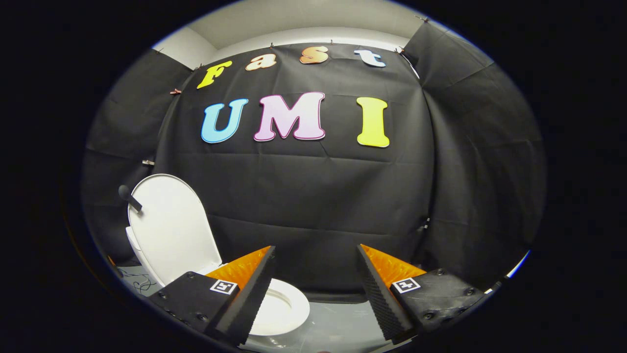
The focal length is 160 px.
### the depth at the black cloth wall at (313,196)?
28.9 in

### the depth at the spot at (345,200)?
28.6 in

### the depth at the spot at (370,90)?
30.5 in

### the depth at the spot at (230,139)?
30.9 in

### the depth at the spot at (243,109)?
31.5 in

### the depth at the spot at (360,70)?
31.4 in

